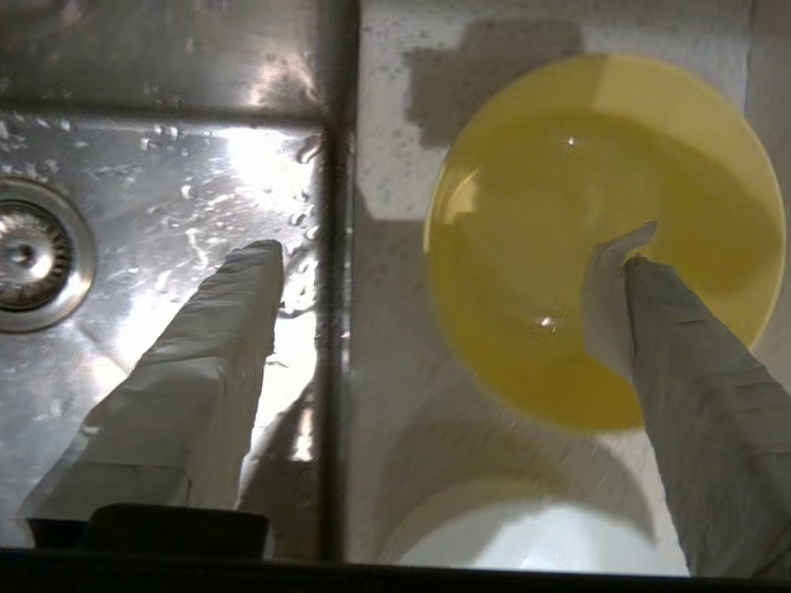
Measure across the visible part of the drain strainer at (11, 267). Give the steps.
True size ~ 11.7 cm
Endpoints: (11, 178), (11, 331)
Apparent size = 331 - 178 = 153 px
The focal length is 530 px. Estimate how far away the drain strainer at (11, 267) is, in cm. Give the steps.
Depth = focal length * true size / apparent size = 530 * 11.7 / 153 = 40.5 cm
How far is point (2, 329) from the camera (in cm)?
40.6
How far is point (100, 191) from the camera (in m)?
0.405
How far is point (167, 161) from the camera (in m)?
0.407
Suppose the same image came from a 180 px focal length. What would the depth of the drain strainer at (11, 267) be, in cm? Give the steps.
Depth = focal length * true size / apparent size = 180 * 11.7 / 153 = 13.8 cm
